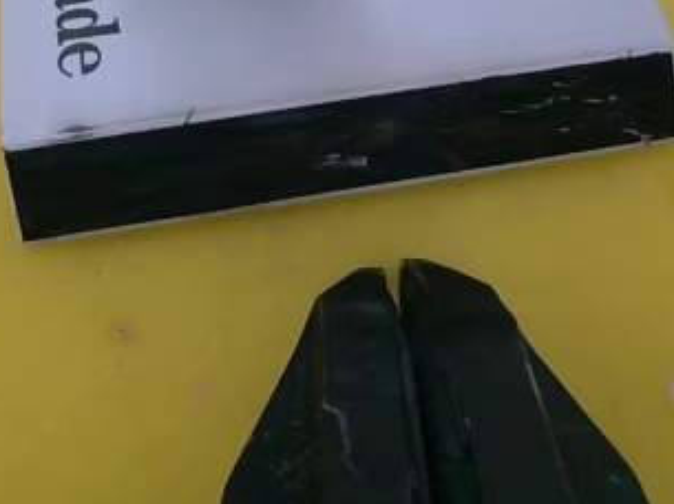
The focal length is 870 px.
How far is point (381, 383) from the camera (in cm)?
7.3
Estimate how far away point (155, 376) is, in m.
0.097
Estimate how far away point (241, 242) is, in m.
0.104
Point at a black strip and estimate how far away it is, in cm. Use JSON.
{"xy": [186, 171], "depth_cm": 10.4}
